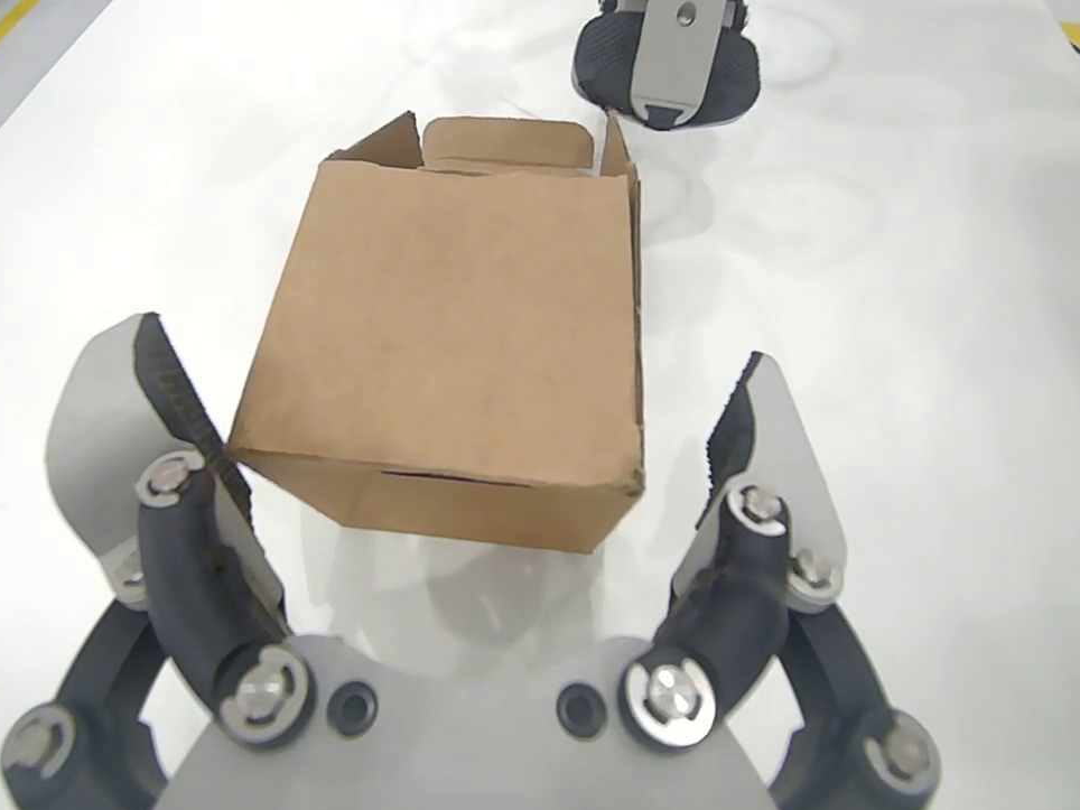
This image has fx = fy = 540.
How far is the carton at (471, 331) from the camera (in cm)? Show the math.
Physical size ≈ 7.9 cm
Endpoints: (265, 324), (639, 338)
Size in the image = √((639 - 265)² + (338 - 324)²) = 374 px
Depth = focal length × physical size / size in the image = 540 × 7.9 / 374 = 11.4 cm
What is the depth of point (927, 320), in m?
0.20
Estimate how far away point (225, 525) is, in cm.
8.4
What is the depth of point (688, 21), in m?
0.15
